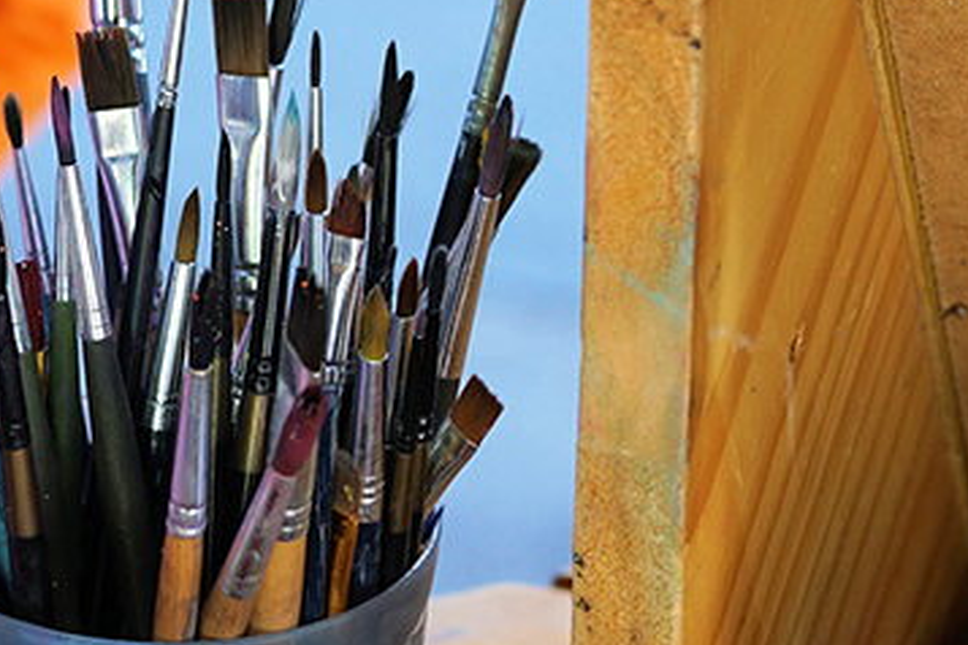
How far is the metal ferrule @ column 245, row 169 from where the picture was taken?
0.592m
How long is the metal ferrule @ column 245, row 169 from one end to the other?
0.039m
